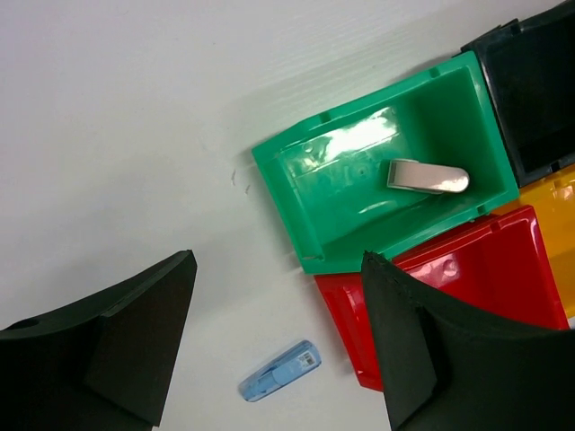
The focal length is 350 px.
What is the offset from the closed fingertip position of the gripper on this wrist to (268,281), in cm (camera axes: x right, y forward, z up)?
(-1.5, 18.9, -4.4)

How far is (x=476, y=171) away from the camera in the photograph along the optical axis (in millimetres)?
293

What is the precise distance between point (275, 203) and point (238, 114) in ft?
0.293

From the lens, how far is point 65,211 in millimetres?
308

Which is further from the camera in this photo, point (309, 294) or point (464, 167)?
point (309, 294)

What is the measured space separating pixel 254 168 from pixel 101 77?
15.2 cm

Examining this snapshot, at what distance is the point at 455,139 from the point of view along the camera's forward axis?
0.304 meters

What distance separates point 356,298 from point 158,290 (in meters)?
0.232

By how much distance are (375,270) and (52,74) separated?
1.047 feet

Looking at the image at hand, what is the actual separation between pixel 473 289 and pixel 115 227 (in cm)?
35.4

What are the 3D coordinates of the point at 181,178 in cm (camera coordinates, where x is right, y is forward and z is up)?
(-9.9, 31.7, 3.4)

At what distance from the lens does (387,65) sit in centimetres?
32.8

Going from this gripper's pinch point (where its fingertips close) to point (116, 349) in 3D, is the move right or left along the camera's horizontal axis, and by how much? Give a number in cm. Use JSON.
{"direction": "left", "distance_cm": 3.6}

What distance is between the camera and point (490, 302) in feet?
1.178

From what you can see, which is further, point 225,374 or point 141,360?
point 225,374

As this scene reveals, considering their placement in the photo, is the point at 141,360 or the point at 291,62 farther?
the point at 291,62

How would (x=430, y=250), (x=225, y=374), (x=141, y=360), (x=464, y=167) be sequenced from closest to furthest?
1. (x=141, y=360)
2. (x=430, y=250)
3. (x=464, y=167)
4. (x=225, y=374)

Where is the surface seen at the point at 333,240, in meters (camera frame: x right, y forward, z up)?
(0.041, 0.338, -0.023)

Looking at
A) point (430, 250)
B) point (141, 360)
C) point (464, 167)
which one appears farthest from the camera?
point (464, 167)

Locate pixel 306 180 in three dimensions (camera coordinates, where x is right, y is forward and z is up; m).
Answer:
(0.015, 0.328, 0.033)

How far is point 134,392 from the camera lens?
0.310 ft

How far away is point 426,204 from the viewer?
1.082 ft

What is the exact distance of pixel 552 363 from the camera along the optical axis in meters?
0.045

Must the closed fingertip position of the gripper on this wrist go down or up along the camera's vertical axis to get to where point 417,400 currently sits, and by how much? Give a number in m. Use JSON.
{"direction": "down", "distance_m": 0.026}

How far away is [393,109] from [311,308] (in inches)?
8.12

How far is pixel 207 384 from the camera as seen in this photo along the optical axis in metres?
0.342

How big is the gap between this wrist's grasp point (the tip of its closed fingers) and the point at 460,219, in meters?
0.184
